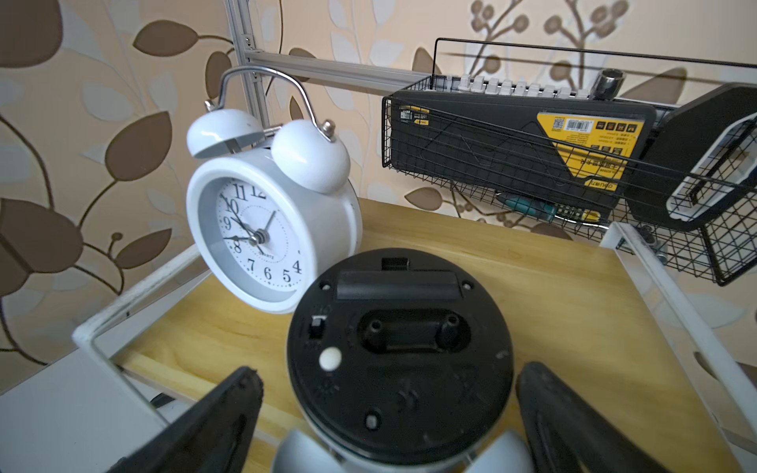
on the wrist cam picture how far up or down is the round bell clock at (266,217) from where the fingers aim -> up: 3.4 cm
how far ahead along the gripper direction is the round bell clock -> 6.0 cm
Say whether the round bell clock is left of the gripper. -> yes
